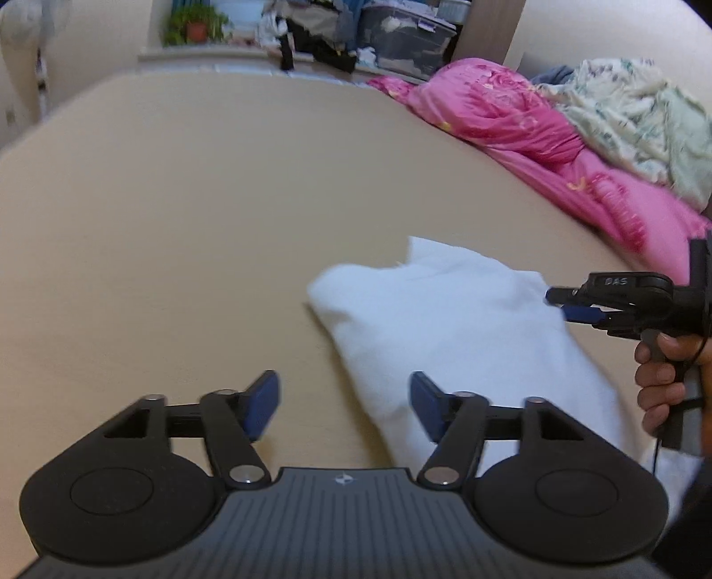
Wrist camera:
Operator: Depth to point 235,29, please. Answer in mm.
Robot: 1521 millimetres.
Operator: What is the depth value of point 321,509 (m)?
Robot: The camera is 0.05 metres from point 321,509.
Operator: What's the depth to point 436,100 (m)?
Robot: Depth: 0.98 metres.
